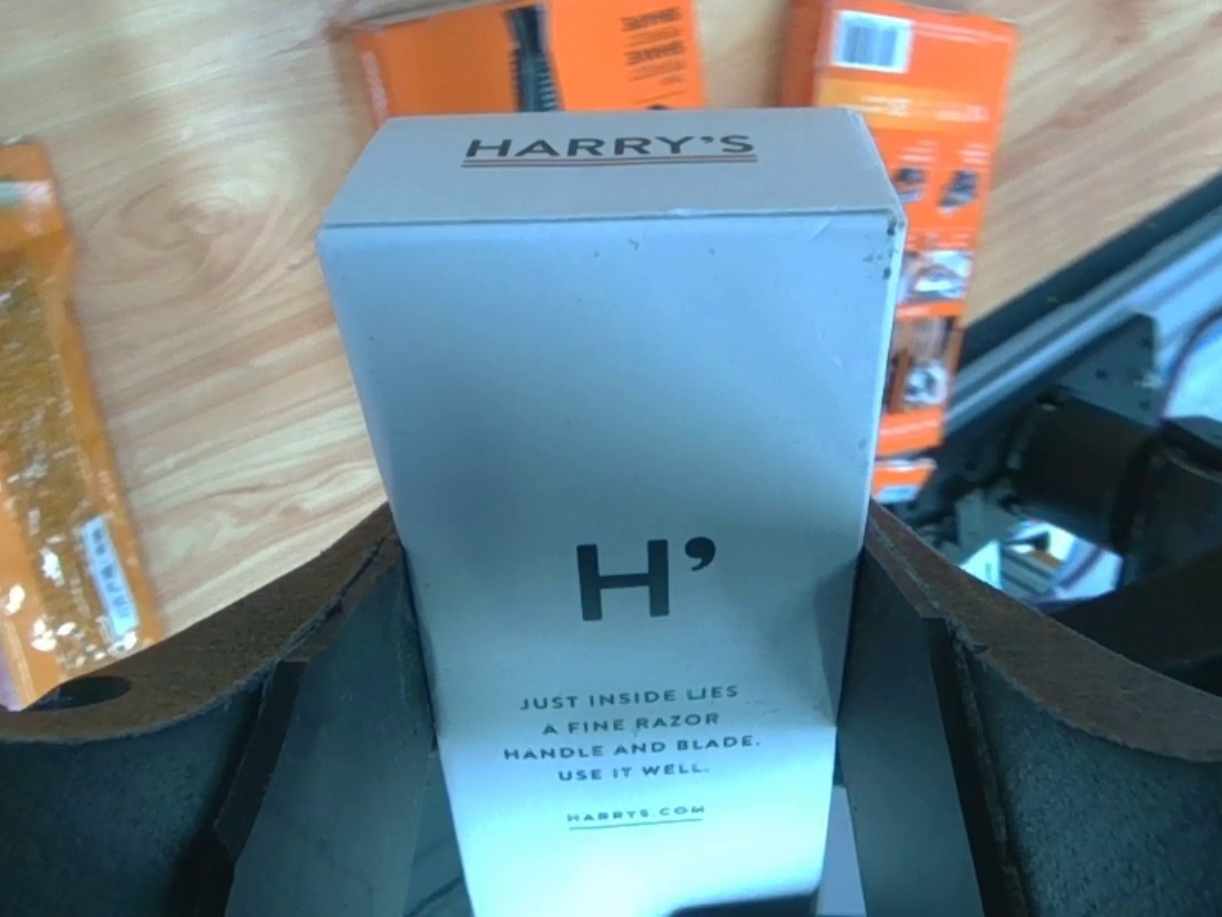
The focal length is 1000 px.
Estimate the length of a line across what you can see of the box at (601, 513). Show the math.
Real span ≈ 5.3 cm
Edges: (396, 517), (865, 510)
Span in pixels = √((865 − 396)² + (517 − 510)²) = 469 px
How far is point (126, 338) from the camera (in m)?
0.264
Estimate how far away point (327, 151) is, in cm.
27.8
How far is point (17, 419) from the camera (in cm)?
23.5
